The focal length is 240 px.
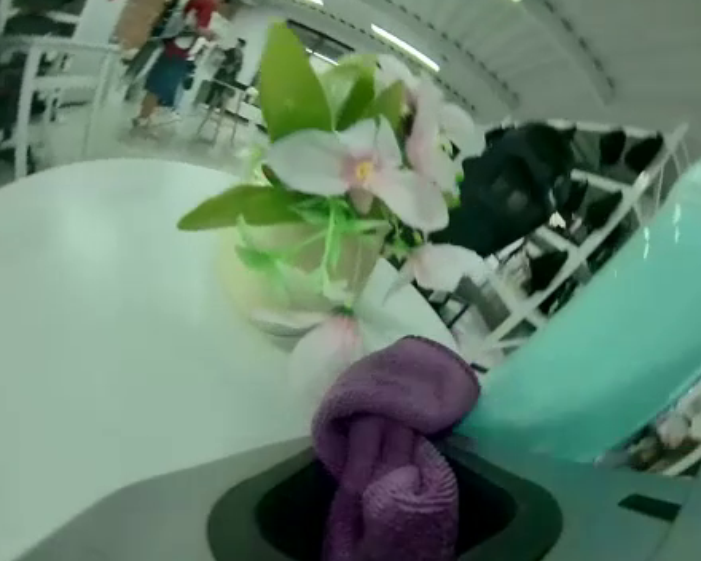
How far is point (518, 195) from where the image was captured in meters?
0.554

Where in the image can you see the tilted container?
[634, 332]

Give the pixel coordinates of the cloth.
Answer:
(389,494)

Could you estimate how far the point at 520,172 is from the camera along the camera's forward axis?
51.2 centimetres

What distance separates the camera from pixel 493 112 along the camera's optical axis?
3445mm

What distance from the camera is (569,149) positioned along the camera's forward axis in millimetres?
478

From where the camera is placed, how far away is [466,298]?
51.41 inches

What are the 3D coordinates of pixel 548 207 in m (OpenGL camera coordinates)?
(0.571, 0.233, -0.567)

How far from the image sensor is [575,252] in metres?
0.868

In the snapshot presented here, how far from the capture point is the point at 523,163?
48.7 cm

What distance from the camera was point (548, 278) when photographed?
0.944 metres

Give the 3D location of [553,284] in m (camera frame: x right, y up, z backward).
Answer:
(0.970, 0.007, -0.929)
